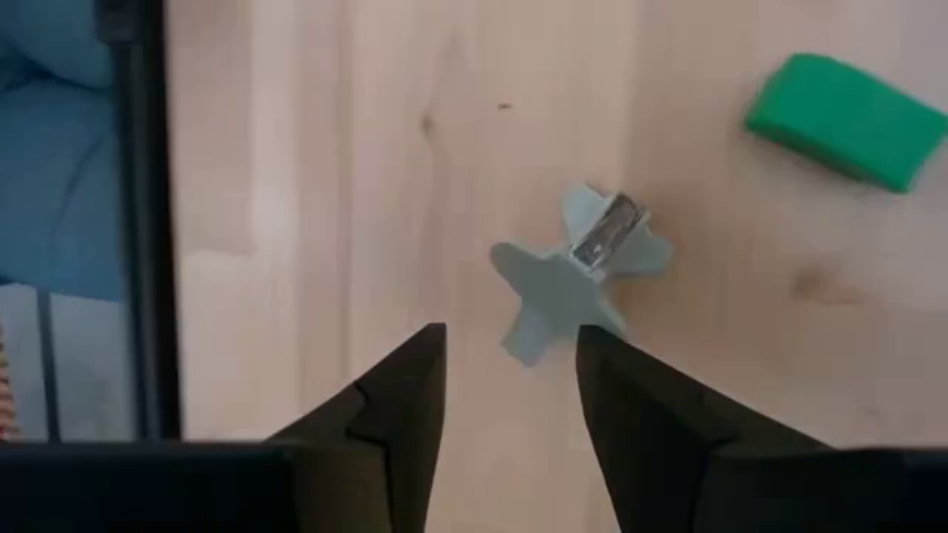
To end up at the loose green stapler seen at (x=845, y=101), should the grey staple remover seen at (x=578, y=274) be nudged left or right? right
with the grey staple remover seen at (x=578, y=274) as reference, is the loose green stapler seen at (x=845, y=101) up or down in the image up
